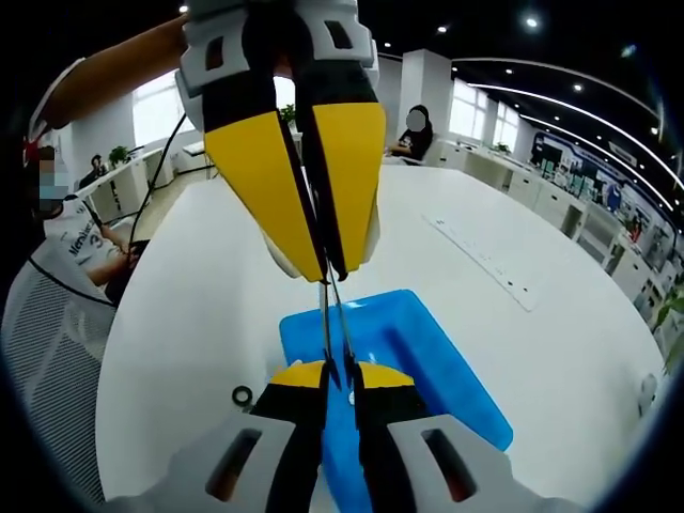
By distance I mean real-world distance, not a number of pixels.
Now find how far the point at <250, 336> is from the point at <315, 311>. 8.8 cm
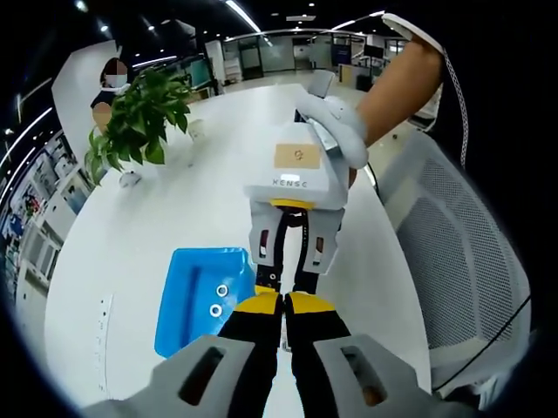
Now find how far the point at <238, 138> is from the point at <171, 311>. 56.1 cm
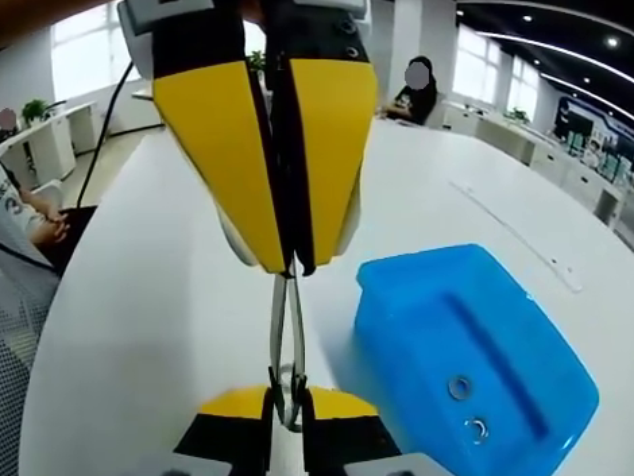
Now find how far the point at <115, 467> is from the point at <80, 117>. 441.7 cm
